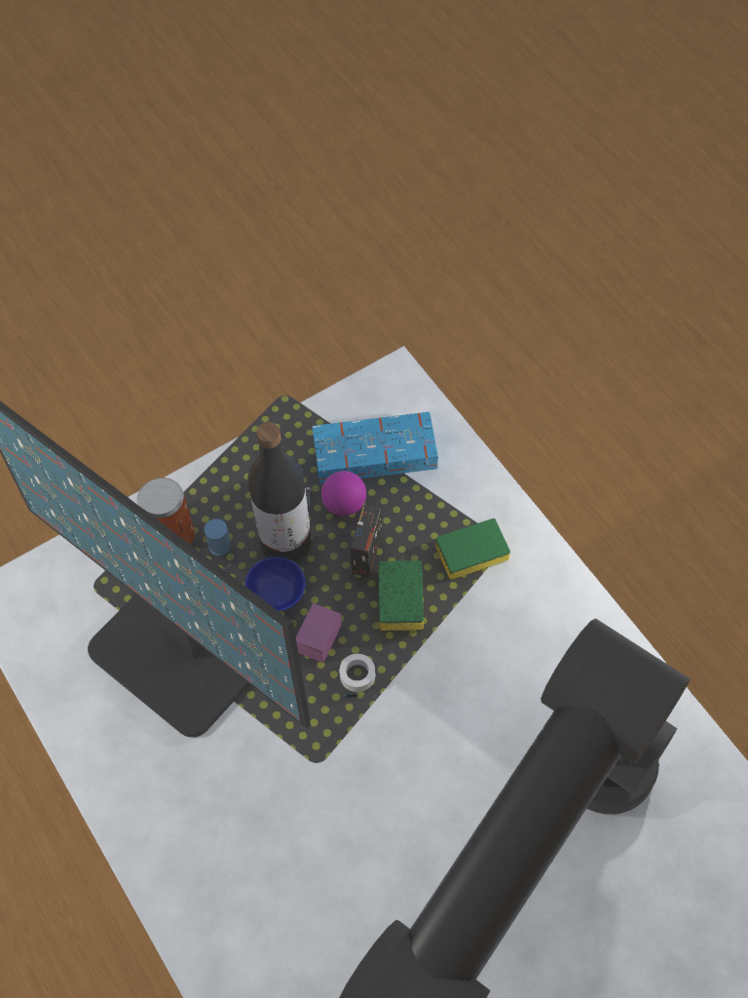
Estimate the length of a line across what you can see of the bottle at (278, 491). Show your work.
Physical span: about 7.2 cm
Edge pixels: (251, 496), (304, 488)
Span in the image = sqrt((304 - 251)^2 + (496 - 488)^2) = 54 px
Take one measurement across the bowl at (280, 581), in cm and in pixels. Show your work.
Physical span: about 8.1 cm
Edge pixels: (255, 563), (300, 596)
Span in the image = sqrt((300 - 255)^2 + (596 - 563)^2) = 56 px
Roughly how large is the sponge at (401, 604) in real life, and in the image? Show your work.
Physical span: about 9.9 cm
Edge pixels: (401, 561), (401, 629)
Span in the image = 629 - 561 = 68 px
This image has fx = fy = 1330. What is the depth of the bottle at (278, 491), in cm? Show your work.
Depth = focal length * physical span / span in the image = 1330 * 7.2 / 54 = 177.3 cm
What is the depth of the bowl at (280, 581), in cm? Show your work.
Depth = focal length * physical span / span in the image = 1330 * 8.1 / 56 = 192.4 cm
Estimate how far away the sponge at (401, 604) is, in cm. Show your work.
Depth = focal length * physical span / span in the image = 1330 * 9.9 / 68 = 193.6 cm
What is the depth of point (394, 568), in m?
1.91
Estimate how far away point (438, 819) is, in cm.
176.1
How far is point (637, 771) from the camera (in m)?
1.63
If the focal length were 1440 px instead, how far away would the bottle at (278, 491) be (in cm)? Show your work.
Depth = focal length * physical span / span in the image = 1440 * 7.2 / 54 = 192.0 cm
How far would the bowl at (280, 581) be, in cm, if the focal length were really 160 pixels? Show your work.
Depth = focal length * physical span / span in the image = 160 * 8.1 / 56 = 23.1 cm
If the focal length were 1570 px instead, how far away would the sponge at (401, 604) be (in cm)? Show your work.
Depth = focal length * physical span / span in the image = 1570 * 9.9 / 68 = 228.6 cm
